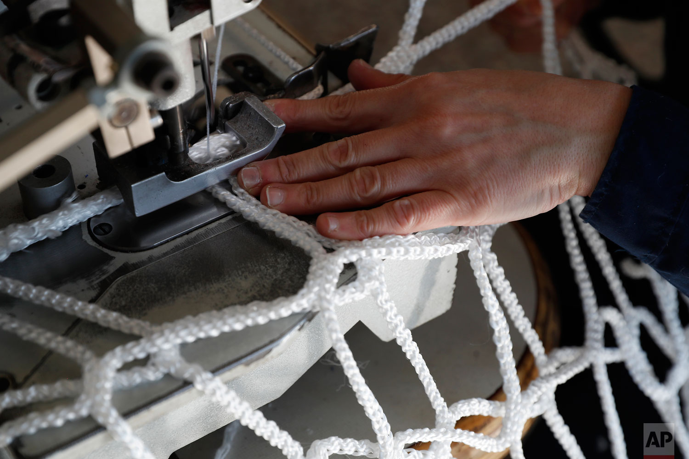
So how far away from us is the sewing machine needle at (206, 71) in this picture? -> 16.6 in
